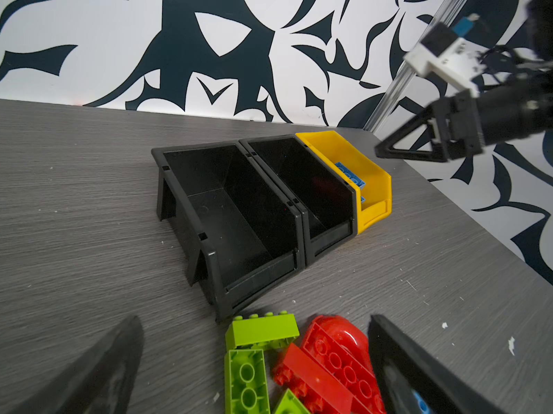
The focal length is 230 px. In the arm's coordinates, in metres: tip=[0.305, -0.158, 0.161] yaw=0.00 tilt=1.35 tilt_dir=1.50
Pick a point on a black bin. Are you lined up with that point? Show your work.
Black bin: pixel (235, 220)
Spot straight below the gripper: (197, 412)
Offset right in the picture ≈ 0.021 m
Offset up in the picture ≈ 0.196 m
Picture right, in the arm's axes = (cos(yaw), sin(yaw)) = (cos(0.00), sin(0.00)) = (1.000, 0.000)
Picture up, in the arm's axes = (-sin(yaw), cos(yaw)) = (0.000, 1.000)
Move = offset right · picture right + offset up · picture up = 0.021 · (1.000, 0.000) + 0.196 · (0.000, 1.000) = (0.021, 0.196) m
Goal = tip + move = (0.305, -0.158) + (0.021, 0.196) = (0.326, 0.038) m
Distance to move = √(0.021² + 0.196²) = 0.197 m
Lined up (within 0.02 m)? 0.197 ≥ 0.02, so no
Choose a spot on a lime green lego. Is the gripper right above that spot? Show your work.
Lime green lego: pixel (247, 398)
Spot straight below the gripper: (197, 412)
Offset right in the picture ≈ 0.037 m
Offset up in the picture ≈ 0.006 m
Picture right, in the arm's axes = (cos(yaw), sin(yaw)) = (cos(0.00), sin(0.00)) = (1.000, 0.000)
Picture up, in the arm's axes = (-sin(yaw), cos(yaw)) = (0.000, 1.000)
Move = offset right · picture right + offset up · picture up = 0.037 · (1.000, 0.000) + 0.006 · (0.000, 1.000) = (0.037, 0.006) m
Goal = tip + move = (0.305, -0.158) + (0.037, 0.006) = (0.342, -0.152) m
Distance to move = √(0.037² + 0.006²) = 0.037 m
Lined up (within 0.02 m)? 0.037 ≥ 0.02, so no
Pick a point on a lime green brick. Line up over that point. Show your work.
Lime green brick: pixel (289, 398)
Spot straight below the gripper: (197, 412)
Offset right in the picture ≈ 0.073 m
Offset up in the picture ≈ 0.007 m
Picture right, in the arm's axes = (cos(yaw), sin(yaw)) = (cos(0.00), sin(0.00)) = (1.000, 0.000)
Picture up, in the arm's axes = (-sin(yaw), cos(yaw)) = (0.000, 1.000)
Move = offset right · picture right + offset up · picture up = 0.073 · (1.000, 0.000) + 0.007 · (0.000, 1.000) = (0.073, 0.007) m
Goal = tip + move = (0.305, -0.158) + (0.073, 0.007) = (0.378, -0.151) m
Distance to move = √(0.073² + 0.007²) = 0.073 m
Lined up before moving (within 0.02 m)? 0.073 ≥ 0.02, so no
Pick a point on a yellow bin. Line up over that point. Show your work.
Yellow bin: pixel (325, 143)
Spot straight below the gripper: (197, 412)
Offset right in the picture ≈ 0.185 m
Offset up in the picture ≈ 0.387 m
Picture right, in the arm's axes = (cos(yaw), sin(yaw)) = (cos(0.00), sin(0.00)) = (1.000, 0.000)
Picture up, in the arm's axes = (-sin(yaw), cos(yaw)) = (0.000, 1.000)
Move = offset right · picture right + offset up · picture up = 0.185 · (1.000, 0.000) + 0.387 · (0.000, 1.000) = (0.185, 0.387) m
Goal = tip + move = (0.305, -0.158) + (0.185, 0.387) = (0.490, 0.229) m
Distance to move = √(0.185² + 0.387²) = 0.429 m
Lined up before moving (within 0.02 m)? 0.429 ≥ 0.02, so no
